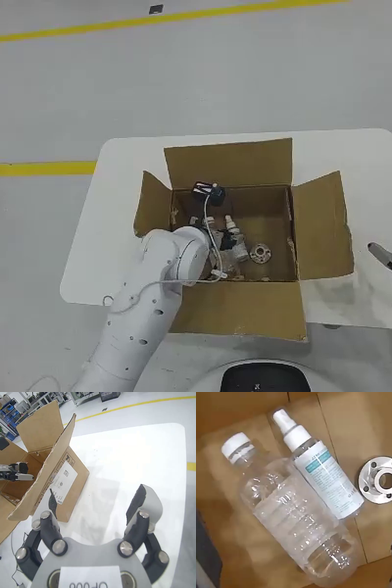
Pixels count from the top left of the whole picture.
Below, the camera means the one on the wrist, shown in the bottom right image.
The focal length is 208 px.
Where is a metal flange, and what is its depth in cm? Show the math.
Location: (380, 481)
Edges: (376, 457), (381, 504)
Span in the image = sqrt((381 - 376)**2 + (504 - 457)**2) = 47 px
Actual span ~ 5.6 cm
Depth = focal length * actual span / span in the image = 208 * 5.6 / 47 = 24.8 cm
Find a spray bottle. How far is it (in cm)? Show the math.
Location: (321, 476)
Edges: (275, 412), (355, 512)
Span in the image = sqrt((355 - 275)**2 + (512 - 412)**2) = 128 px
Actual span ~ 14.0 cm
Depth = focal length * actual span / span in the image = 208 * 14.0 / 128 = 22.8 cm
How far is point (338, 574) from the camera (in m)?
0.19
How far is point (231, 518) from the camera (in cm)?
25.5
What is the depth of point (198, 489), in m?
0.25
